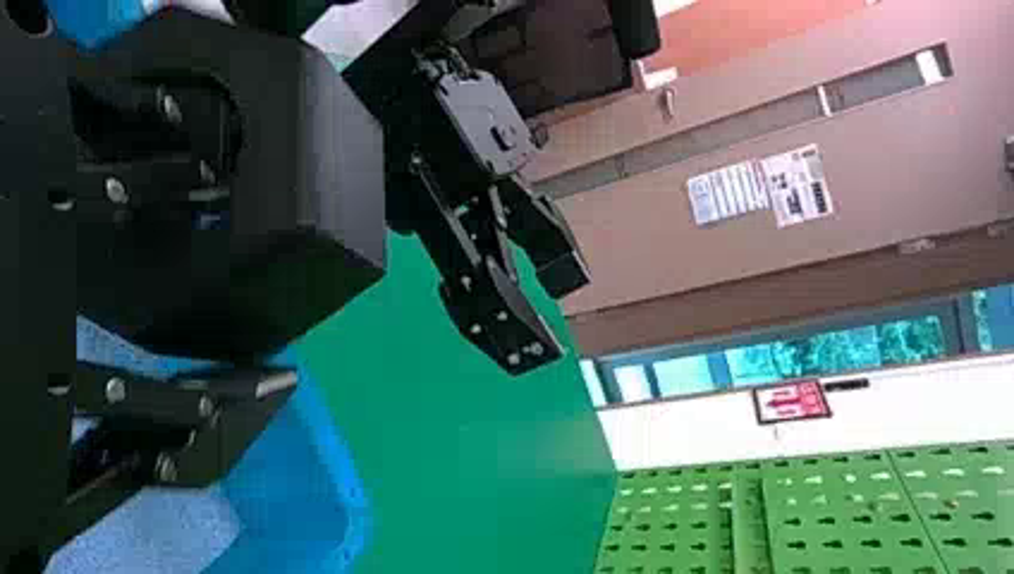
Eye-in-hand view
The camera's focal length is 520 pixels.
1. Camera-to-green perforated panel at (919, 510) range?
79.4 centimeters
